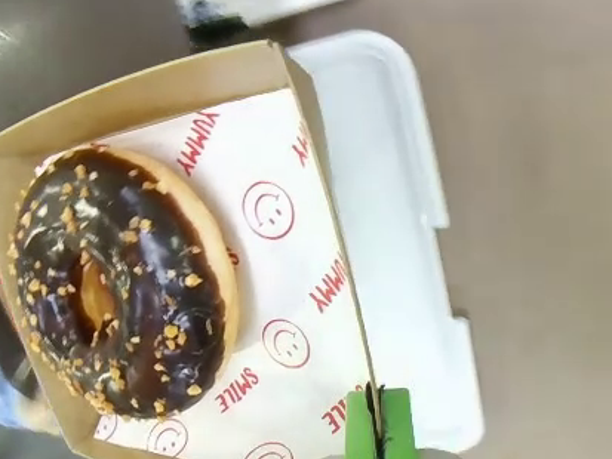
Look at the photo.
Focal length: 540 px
### What is the depth separation between the point at column 28, row 313 and the point at column 397, row 250, the farther of the two, in mm? Just the number.
341

### Which one is deeper in the image, the point at column 304, row 292 or the point at column 104, row 449?
point at column 104, row 449

### From the camera, how far is the point at column 49, row 228, in mm? Just the number.
154

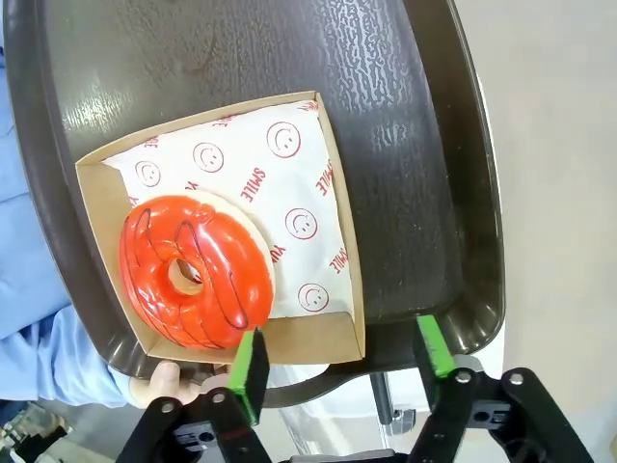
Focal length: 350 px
### What is the depth separation between the point at column 547, row 45 and the point at column 57, row 405, the farther of the two, in mm? Just the number.
2507

### Which one is deeper in the image, the point at column 603, row 178 or the point at column 249, row 403?
point at column 603, row 178

### From the camera, how far is the point at column 32, row 417, in mm? Just the number.
2999

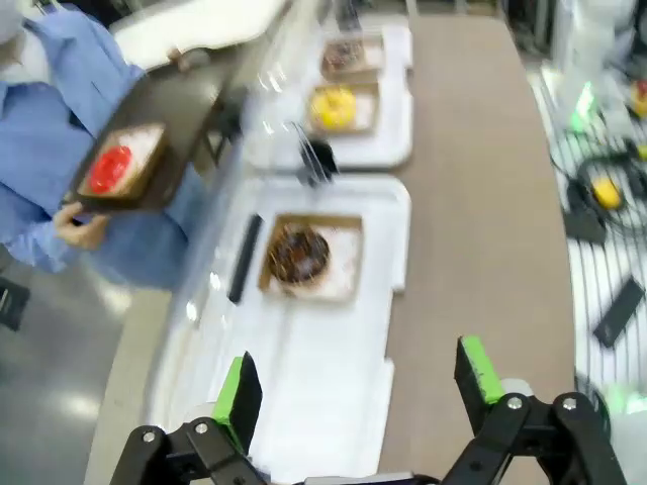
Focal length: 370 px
### What is the depth separation between the point at column 530, row 447 and the point at column 368, row 259, the farther of the two, in mm? Just the number.
444

### Which one is deeper in the image, the point at column 548, row 86 or the point at column 27, row 190?
point at column 548, row 86

### From the camera, how far is the point at column 59, row 46, in mm? Just the number.
515

